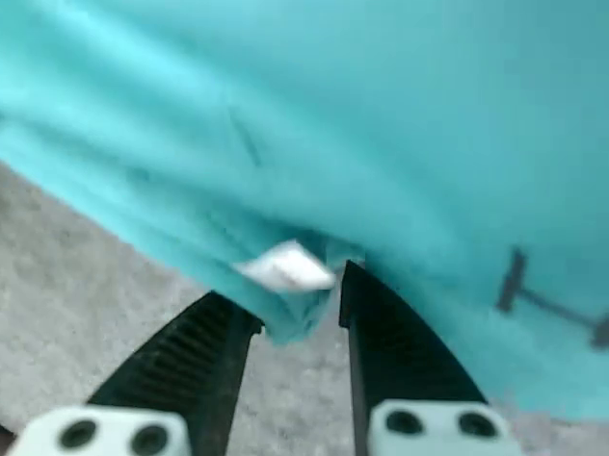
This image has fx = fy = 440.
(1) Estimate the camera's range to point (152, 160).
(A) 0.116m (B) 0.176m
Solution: A
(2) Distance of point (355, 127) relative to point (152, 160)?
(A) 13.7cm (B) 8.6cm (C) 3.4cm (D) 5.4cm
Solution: D
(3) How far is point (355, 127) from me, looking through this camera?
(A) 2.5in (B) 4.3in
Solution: B
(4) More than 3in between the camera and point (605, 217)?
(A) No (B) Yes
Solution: B
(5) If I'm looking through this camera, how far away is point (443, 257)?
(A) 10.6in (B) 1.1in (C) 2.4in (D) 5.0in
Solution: D
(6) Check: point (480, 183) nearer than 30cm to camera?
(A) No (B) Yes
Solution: B
